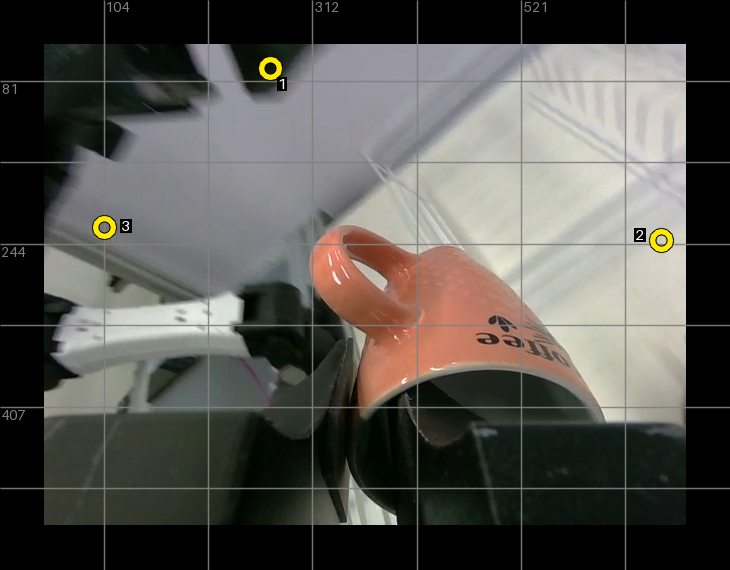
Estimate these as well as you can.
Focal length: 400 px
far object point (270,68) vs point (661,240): point (661,240)
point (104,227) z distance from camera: 0.639 m
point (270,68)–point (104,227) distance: 0.578 m
